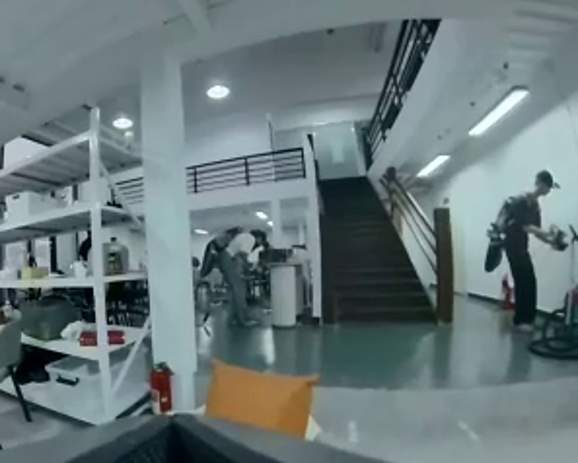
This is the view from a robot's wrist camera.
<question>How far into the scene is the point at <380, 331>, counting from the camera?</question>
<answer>About 3.05 metres</answer>
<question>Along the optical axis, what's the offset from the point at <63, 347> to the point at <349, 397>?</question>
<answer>About 0.41 metres</answer>
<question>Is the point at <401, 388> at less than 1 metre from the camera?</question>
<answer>No</answer>
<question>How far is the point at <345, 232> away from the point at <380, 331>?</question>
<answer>About 2.42 metres</answer>
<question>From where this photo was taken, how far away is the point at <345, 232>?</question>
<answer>About 5.26 metres</answer>
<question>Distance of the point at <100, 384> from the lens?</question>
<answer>About 1.24 metres</answer>
